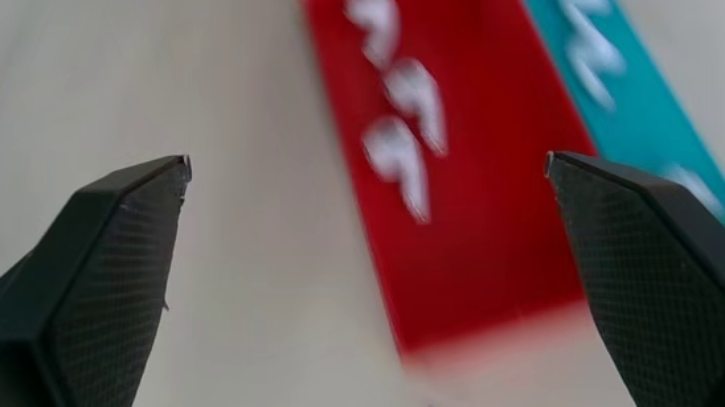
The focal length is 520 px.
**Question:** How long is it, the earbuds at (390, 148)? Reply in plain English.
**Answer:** The length of the earbuds at (390, 148) is about 4.5 centimeters.

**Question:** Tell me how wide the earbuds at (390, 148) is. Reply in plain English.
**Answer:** The width of the earbuds at (390, 148) is 1.8 centimeters.

